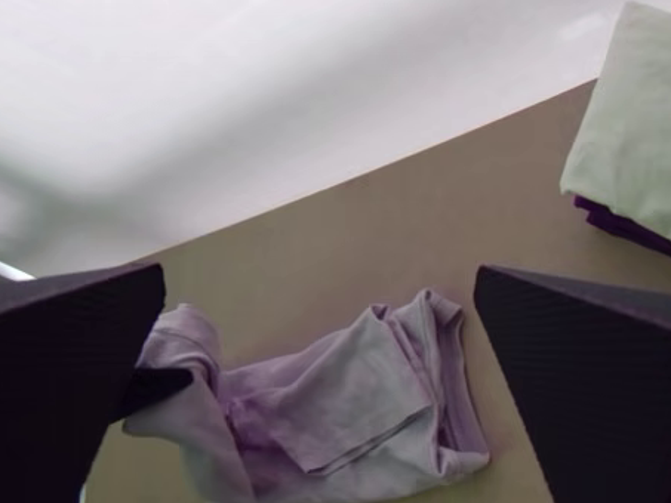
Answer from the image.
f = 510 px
**Tell me the distance between the camera and the point at (x=387, y=434). (Unit: m)**
roughly 0.472 meters

**Give me the direct distance from the point at (x=101, y=466) to the point at (x=282, y=179). (Unit: m)**
roughly 0.598 meters

**i need the depth for the point at (x=282, y=179)
(Unit: m)**
roughly 0.723 meters

**How much farther from the camera is the point at (x=30, y=237) than the point at (x=101, y=466) (m)?**
roughly 0.149 meters

